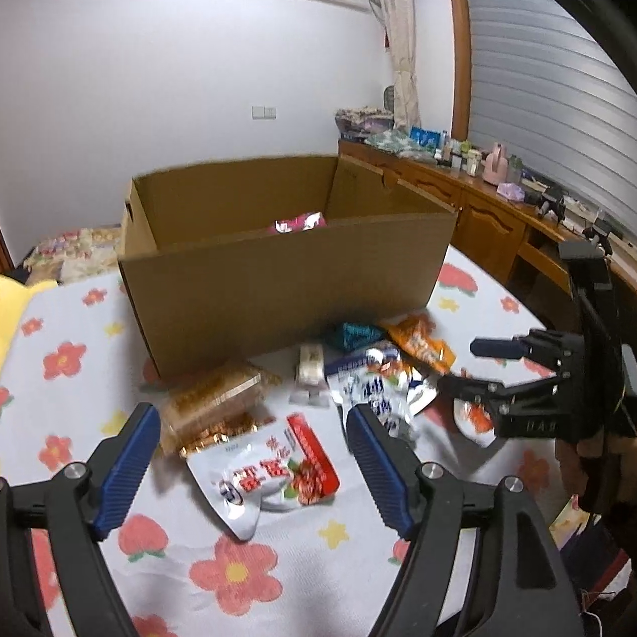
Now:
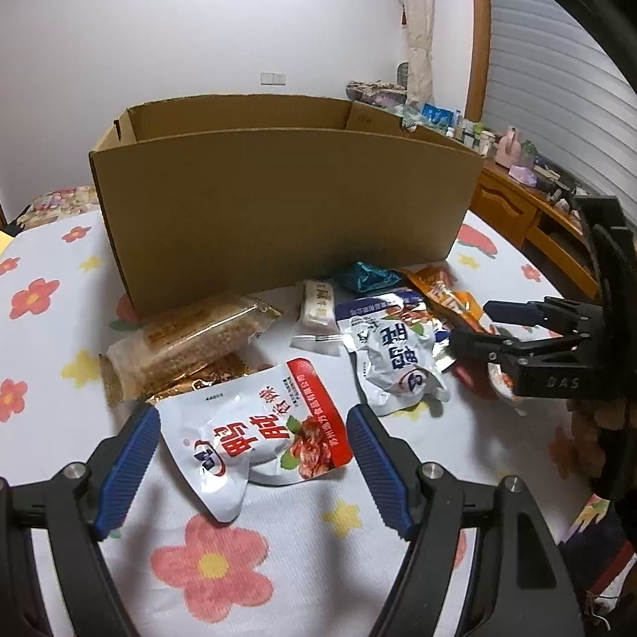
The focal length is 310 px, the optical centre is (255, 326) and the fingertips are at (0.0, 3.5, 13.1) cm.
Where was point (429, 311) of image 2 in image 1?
[404, 362]
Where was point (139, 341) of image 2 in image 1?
[170, 407]
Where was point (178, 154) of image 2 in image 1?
[193, 264]
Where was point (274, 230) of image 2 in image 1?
[272, 309]
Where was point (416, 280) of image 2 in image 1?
[396, 333]
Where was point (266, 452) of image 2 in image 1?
[272, 487]
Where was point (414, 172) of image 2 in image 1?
[390, 246]
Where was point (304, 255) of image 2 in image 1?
[299, 321]
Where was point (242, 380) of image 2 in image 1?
[253, 434]
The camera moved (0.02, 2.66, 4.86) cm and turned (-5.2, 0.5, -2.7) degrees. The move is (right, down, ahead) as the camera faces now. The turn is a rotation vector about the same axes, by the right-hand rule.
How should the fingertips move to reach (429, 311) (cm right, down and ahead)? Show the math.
Match in image 1: (404, 362)
Lens distortion: too large to triangulate
Estimated depth ≈ 20.2 cm
Right of the camera ≈ 12.8 cm
Down from the camera ≈ -1.1 cm
From the fingertips = (right, down, depth) - fingertips = (12.8, -1.1, 20.2) - (0.0, 3.5, 13.1) = (12.8, -4.6, 7.1) cm
Between the fingers? no
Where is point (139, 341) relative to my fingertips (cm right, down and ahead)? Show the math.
Match in image 1: (170, 407)
Lens distortion: too large to triangulate
Estimated depth ≈ 16.8 cm
Right of the camera ≈ -6.6 cm
Down from the camera ≈ 0.9 cm
From the fingertips = (right, down, depth) - fingertips = (-6.6, 0.9, 16.8) - (0.0, 3.5, 13.1) = (-6.6, -2.6, 3.7) cm
Between the fingers? no
